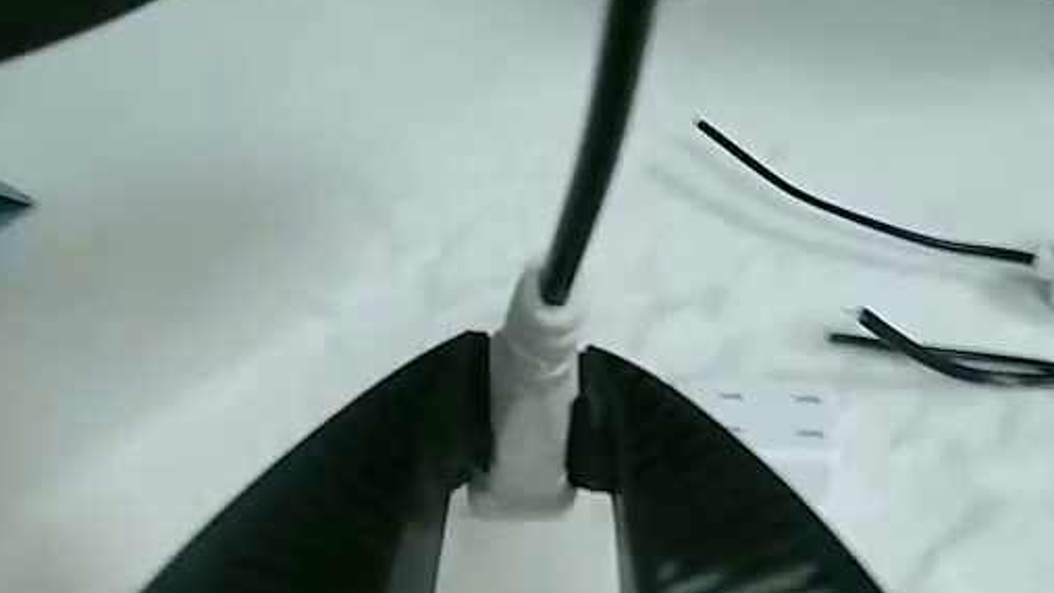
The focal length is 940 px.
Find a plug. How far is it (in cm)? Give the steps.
Pixel: (531, 421)
Opposite edges: (491, 388), (578, 392)
Size in pixels = sqrt((578 - 491)**2 + (392 - 388)**2) = 87 px
Actual size ~ 1.2 cm
Distance = focal length * actual size / size in pixels = 940 * 1.2 / 87 = 13.0 cm
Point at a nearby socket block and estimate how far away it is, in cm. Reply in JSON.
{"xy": [776, 421], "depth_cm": 27.7}
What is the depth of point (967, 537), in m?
0.25
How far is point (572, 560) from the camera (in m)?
0.26
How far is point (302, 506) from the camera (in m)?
0.10
